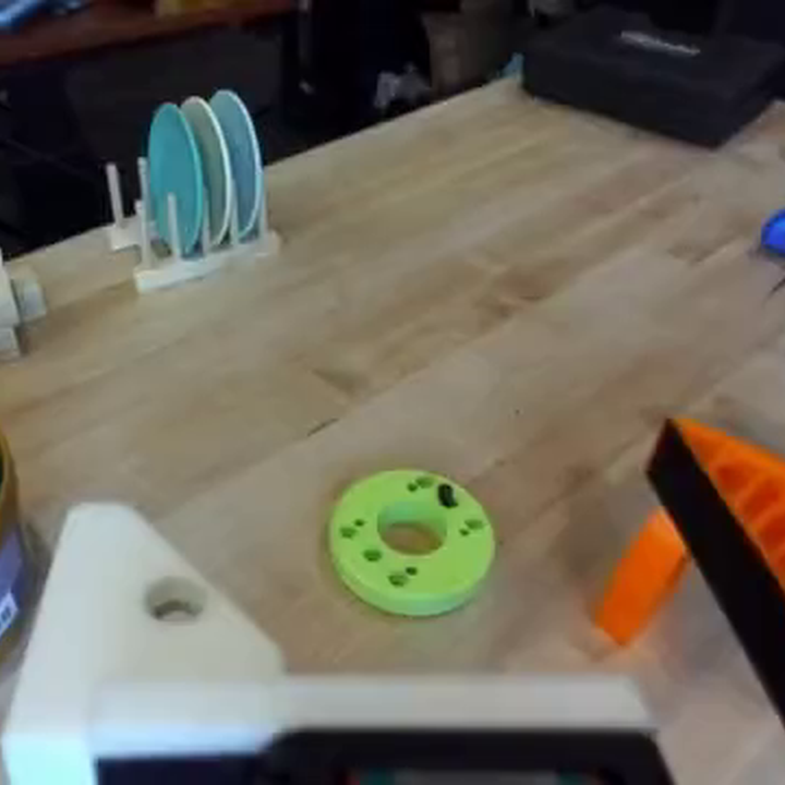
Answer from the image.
- the lime-green disc at <417, 581> grip opening (cm): 9
- the all-white holder at <171, 269> camera range (cm): 64
- camera depth of the lime-green disc at <417, 581> (cm): 41
